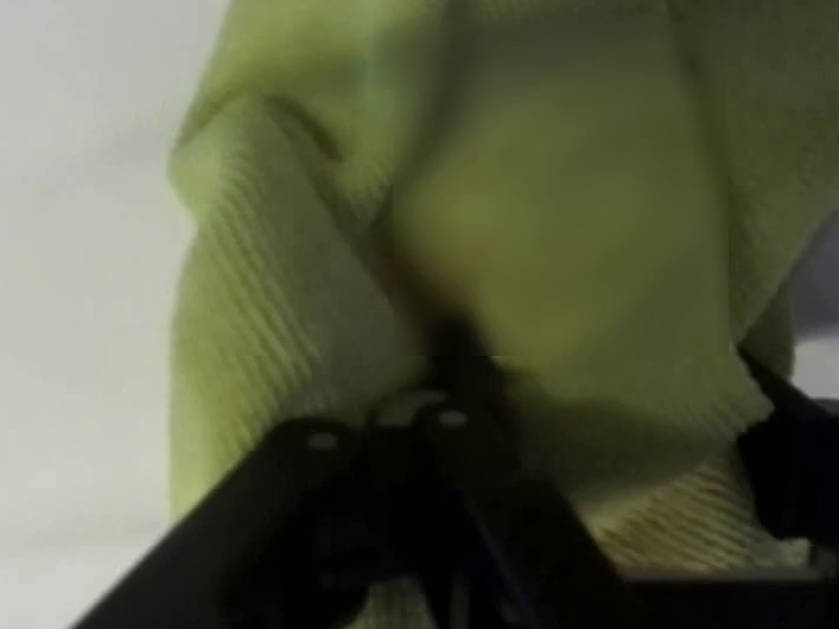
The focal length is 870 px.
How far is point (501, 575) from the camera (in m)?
0.09
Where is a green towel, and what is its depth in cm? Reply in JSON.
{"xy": [586, 36], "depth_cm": 14.3}
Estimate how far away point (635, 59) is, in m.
0.14
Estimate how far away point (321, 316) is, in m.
0.13
